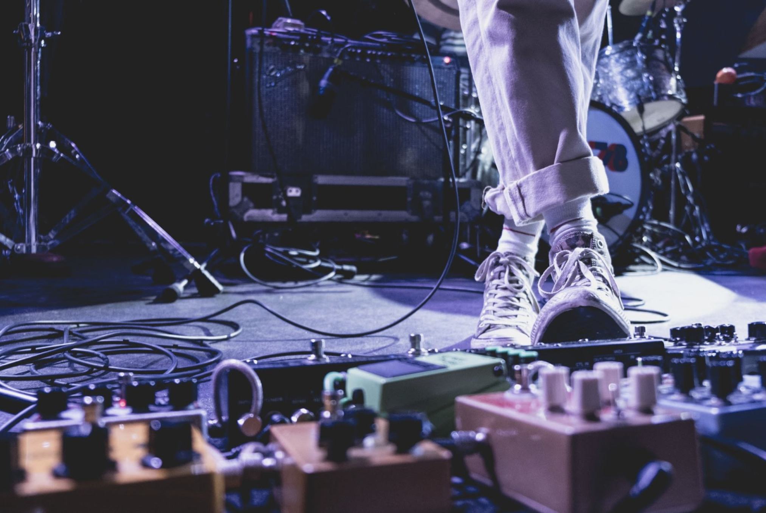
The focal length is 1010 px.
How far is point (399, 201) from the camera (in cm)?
308.1
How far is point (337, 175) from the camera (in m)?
3.027
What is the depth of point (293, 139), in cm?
300.5
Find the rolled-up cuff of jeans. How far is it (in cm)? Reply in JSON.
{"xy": [548, 188], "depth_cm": 162.8}
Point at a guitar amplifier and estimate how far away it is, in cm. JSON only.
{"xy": [348, 107], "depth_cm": 306.8}
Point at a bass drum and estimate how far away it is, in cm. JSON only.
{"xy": [619, 176], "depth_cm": 300.5}
